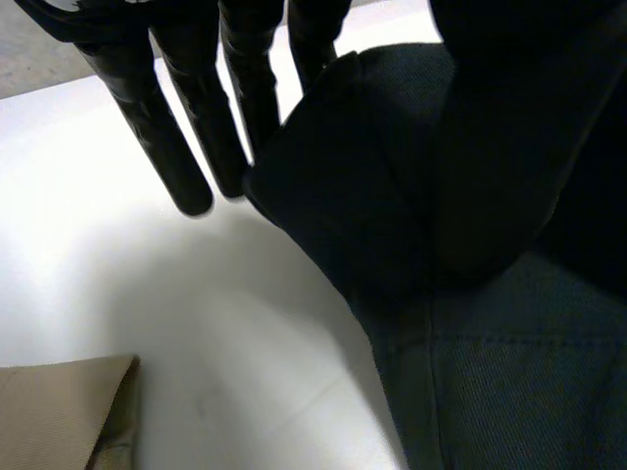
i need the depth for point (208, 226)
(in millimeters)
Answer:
297 mm.
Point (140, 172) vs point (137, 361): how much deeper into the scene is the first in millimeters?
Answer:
159 mm.
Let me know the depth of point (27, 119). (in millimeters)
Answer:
424 mm.
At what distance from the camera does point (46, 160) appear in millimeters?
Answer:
373 mm.
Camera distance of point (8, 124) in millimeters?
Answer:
416 mm.
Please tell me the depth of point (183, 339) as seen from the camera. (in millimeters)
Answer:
225 mm.
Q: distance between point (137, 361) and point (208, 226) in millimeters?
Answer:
120 mm.
